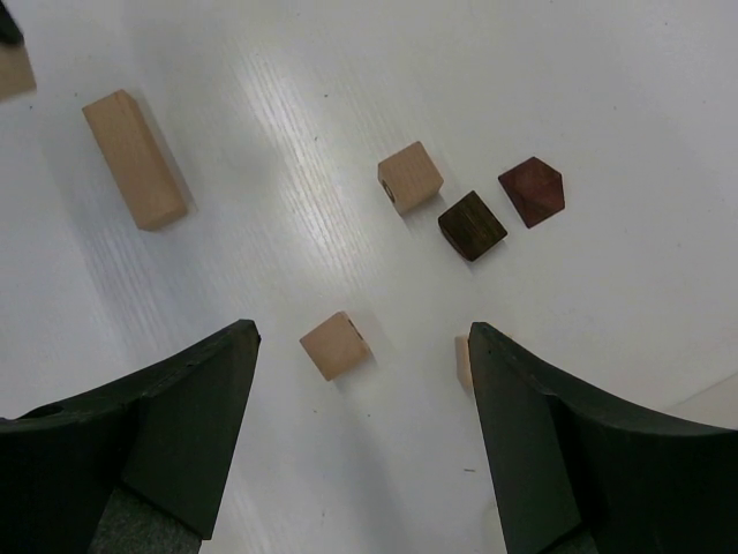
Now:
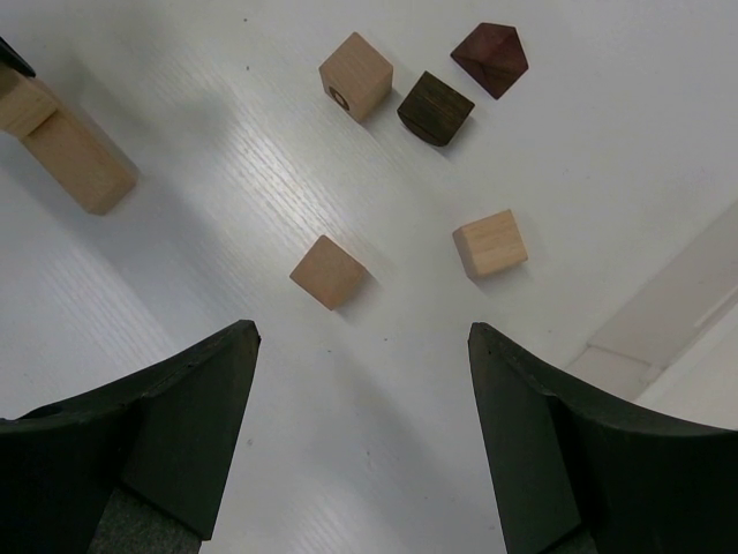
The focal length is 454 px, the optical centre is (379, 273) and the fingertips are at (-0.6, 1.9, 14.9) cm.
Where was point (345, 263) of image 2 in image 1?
[353, 341]
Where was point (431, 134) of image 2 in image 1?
[462, 248]
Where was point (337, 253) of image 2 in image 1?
[349, 329]
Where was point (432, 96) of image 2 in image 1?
[473, 215]
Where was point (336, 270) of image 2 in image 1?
[343, 345]
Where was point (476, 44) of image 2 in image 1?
[523, 177]
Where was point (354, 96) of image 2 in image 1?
[402, 194]
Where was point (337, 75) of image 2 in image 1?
[391, 173]
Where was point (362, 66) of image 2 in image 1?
[415, 172]
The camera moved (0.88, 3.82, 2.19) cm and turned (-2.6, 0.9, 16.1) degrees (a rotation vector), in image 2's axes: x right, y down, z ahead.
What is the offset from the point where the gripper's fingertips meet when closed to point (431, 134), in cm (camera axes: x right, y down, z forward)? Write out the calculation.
In image 1: (462, 248)
Lens distortion: small
Without the rotation = (462, 248) rotated by (2.6, -0.9, -16.1) degrees = (442, 207)
Disparity in y = 207 − 134 = 73 px
Pixels from centre = 207 − 273 = -66 px
Depth = (focal length × move down − pixels from centre × move ahead) ÷ disparity = (454 × 3.82 − (-66) × 2.19) ÷ 73 = (1734.28 − (-144.54)) ÷ 73 = 1878.82 ÷ 73 = 25.7 cm
Right of the camera = (x − centre x) × depth ÷ focal length = (431 − 379) × 25.7 ÷ 454 = 2.9 cm
Down from the camera = (y − centre y) × depth ÷ focal length = (134 − 273) × 25.7 ÷ 454 = -7.9 cm
From the fingertips = (right, down, depth) − fingertips = (2.9, -7.9, 25.7) − (-0.6, 1.9, 14.9) = (3.5, -9.8, 10.8) cm
Is that point where the fingertips would close? no
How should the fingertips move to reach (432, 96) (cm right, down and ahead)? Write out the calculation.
In image 1: (473, 215)
Lens distortion: small
Without the rotation = (473, 215) rotated by (2.6, -0.9, -16.1) degrees = (444, 171)
Disparity in y = 171 − 96 = 75 px
Pixels from centre = 171 − 273 = -102 px
Depth = (focal length × move down − pixels from centre × move ahead) ÷ disparity = (454 × 3.82 − (-102) × 2.19) ÷ 75 = (1734.28 − (-223.38)) ÷ 75 = 1957.66 ÷ 75 = 26.1 cm
Right of the camera = (x − centre x) × depth ÷ focal length = (432 − 379) × 26.1 ÷ 454 = 3.0 cm
Down from the camera = (y − centre y) × depth ÷ focal length = (96 − 273) × 26.1 ÷ 454 = -10.2 cm
From the fingertips = (right, down, depth) − fingertips = (3.0, -10.2, 26.1) − (-0.6, 1.9, 14.9) = (3.6, -12.1, 11.2) cm
Is that point where the fingertips would close? no
